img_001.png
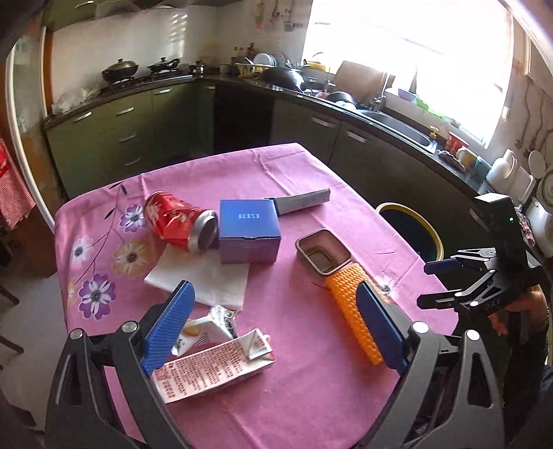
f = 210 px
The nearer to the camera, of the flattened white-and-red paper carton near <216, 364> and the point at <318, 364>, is the flattened white-and-red paper carton near <216, 364>.
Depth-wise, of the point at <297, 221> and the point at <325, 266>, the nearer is the point at <325, 266>.
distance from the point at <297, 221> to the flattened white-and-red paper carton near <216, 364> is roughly 265 mm
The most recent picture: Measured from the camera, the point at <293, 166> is 490 mm away.
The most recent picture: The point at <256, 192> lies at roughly 408 mm from the camera.
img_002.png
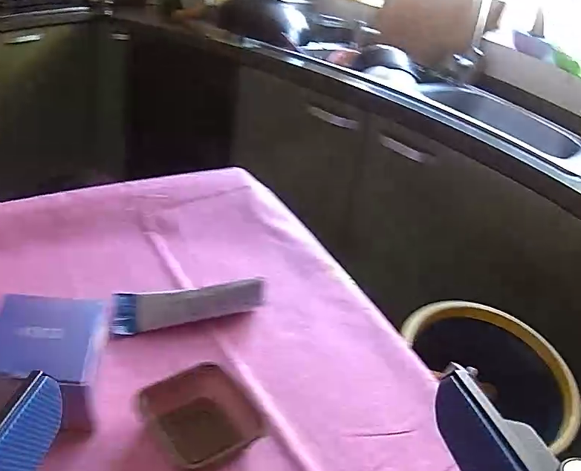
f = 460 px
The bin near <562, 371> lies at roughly 458 mm from the camera.
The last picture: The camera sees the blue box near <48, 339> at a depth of 253 mm.
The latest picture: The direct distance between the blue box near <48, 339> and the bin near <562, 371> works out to 530 mm.
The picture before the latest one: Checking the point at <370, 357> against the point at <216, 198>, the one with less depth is the point at <370, 357>.
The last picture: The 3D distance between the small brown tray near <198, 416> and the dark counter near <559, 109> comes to 1180 mm.
